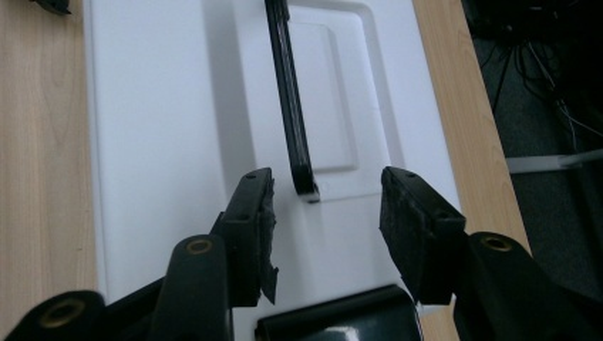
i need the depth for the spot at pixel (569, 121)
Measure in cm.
around 146.0 cm
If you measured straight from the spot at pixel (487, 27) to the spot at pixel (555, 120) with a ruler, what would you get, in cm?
around 55.7 cm
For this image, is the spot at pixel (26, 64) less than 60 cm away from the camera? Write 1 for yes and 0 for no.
1
